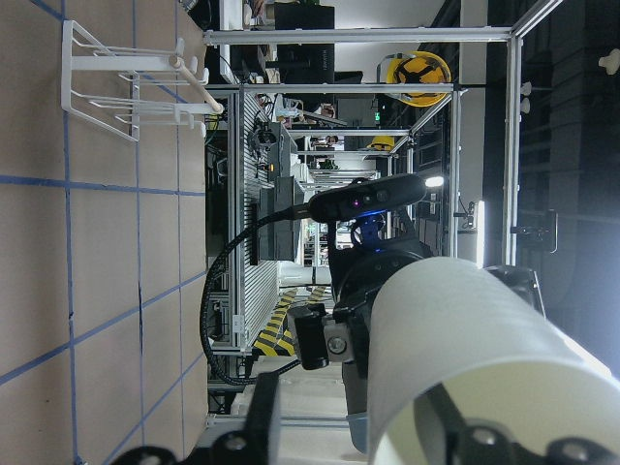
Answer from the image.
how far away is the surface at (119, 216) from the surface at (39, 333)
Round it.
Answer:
~28 centimetres
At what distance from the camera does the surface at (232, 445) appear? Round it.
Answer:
~11 centimetres
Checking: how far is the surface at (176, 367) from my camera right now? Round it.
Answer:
~115 centimetres
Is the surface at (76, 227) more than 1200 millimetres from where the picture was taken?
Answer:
No
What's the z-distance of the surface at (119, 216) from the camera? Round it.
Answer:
~83 centimetres
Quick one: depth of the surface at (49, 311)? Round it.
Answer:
~63 centimetres
